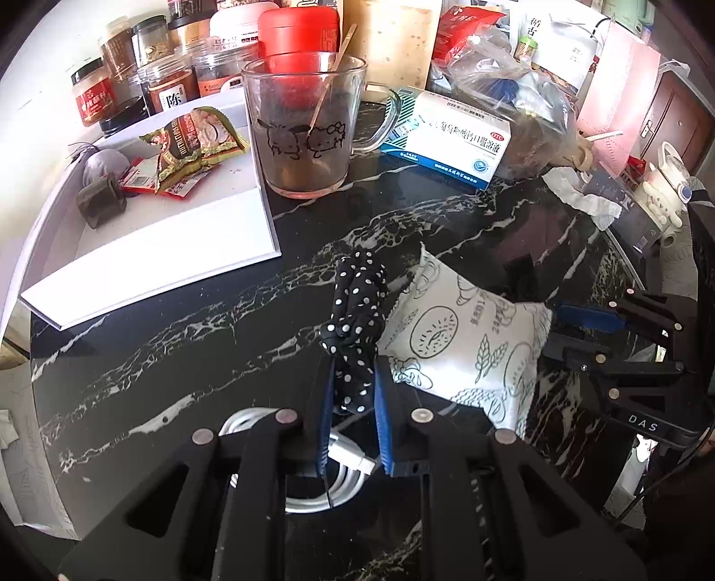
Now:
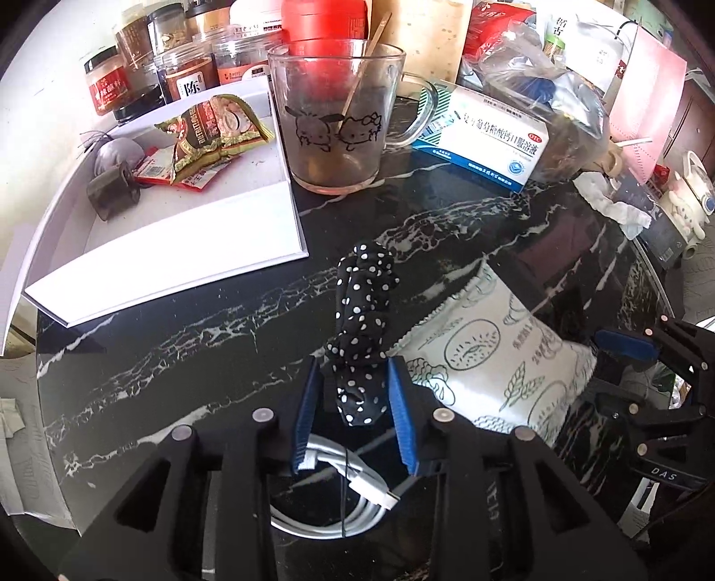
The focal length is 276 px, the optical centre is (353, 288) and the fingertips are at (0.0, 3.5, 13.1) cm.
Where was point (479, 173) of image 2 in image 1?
[445, 172]
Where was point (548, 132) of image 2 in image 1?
[510, 130]
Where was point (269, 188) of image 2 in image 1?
[246, 194]
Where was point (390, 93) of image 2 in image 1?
[354, 103]
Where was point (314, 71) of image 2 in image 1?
[283, 86]
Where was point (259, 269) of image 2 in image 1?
[237, 268]
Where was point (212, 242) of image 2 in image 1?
[194, 245]
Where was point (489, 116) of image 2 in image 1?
[452, 119]
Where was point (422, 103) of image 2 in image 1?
[388, 109]
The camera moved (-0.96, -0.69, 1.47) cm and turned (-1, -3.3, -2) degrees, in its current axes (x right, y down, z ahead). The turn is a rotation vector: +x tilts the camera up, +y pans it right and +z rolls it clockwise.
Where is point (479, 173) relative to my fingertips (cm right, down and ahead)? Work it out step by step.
Same point in image 1: (445, 172)
Lens distortion: too large to triangulate
Depth by eye: about 22.9 cm
Right of the camera: about 12.1 cm
Down from the camera: about -11.1 cm
Offset = (right, down, depth) - fingertips = (12.1, -11.1, 22.9) - (0.0, 3.5, 13.1) = (12.1, -14.6, 9.8) cm
Would the fingertips close on that exact spot? no
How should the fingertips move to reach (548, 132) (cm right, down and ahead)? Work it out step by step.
Same point in image 1: (510, 130)
Lens distortion: too large to triangulate
Depth by eye: about 18.3 cm
Right of the camera: about 18.7 cm
Down from the camera: about -15.0 cm
Offset = (right, down, depth) - fingertips = (18.7, -15.0, 18.3) - (0.0, 3.5, 13.1) = (18.7, -18.5, 5.2) cm
Would the fingertips close on that exact spot? no
